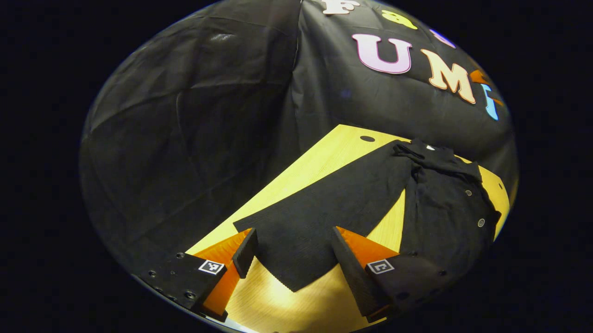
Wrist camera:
Input: Can you measure the pale yellow wooden tabletop at [319, 162] to the long black fabric sleeve at [324, 213]?
A: 463 millimetres
B: 255 millimetres
C: 140 millimetres
Output: C
Input: I need to know: is the surface at [227, 146] over 210 millimetres from the camera?
A: No
B: Yes
Output: B
Input: Give me the range from the camera to the surface at [408, 206].
A: 124 millimetres
B: 179 millimetres
Output: B
Input: From the camera's viewpoint, is the long black fabric sleeve at [324, 213] closer in than the pale yellow wooden tabletop at [319, 162]?
A: Yes
B: No
Output: A
Input: Find the real distance, not the image one, between the surface at [227, 146] and the surface at [408, 206].
A: 153 millimetres
B: 229 millimetres
C: 510 millimetres
D: 342 millimetres
Output: C
Input: Which one is deeper in the image, the surface at [398, 92] or the surface at [248, 252]?
A: the surface at [398, 92]
B: the surface at [248, 252]
Output: A
Input: From where this photo was taken, how far away is the surface at [317, 224]?
A: 118 millimetres
B: 169 millimetres
Output: B
